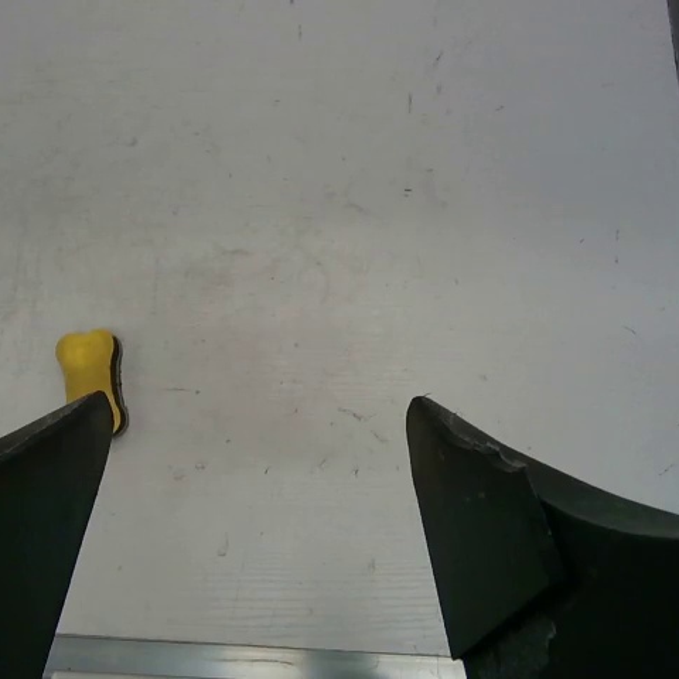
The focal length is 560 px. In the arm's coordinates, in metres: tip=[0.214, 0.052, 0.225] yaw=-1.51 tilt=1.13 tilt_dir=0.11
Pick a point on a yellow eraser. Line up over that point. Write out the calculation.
Yellow eraser: pixel (86, 354)
Where the gripper would land: (304, 453)
Error right in the image: about -0.142 m
Error up in the image: about 0.062 m
Image right, in the arm's axes = (cos(yaw), sin(yaw)) = (cos(-1.51), sin(-1.51)) = (0.061, -0.998)
Image up, in the arm's axes = (-sin(yaw), cos(yaw)) = (0.998, 0.061)
Move = error right * image right + error up * image up = -0.142 * (0.061, -0.998) + 0.062 * (0.998, 0.061) = (0.053, 0.145) m
Goal = tip + move = (0.214, 0.052) + (0.053, 0.145) = (0.267, 0.197) m
Length of the move = sqrt(0.053^2 + 0.145^2) = 0.154 m
Lined up before moving (within 0.02 m)? 0.154 >= 0.02, so no
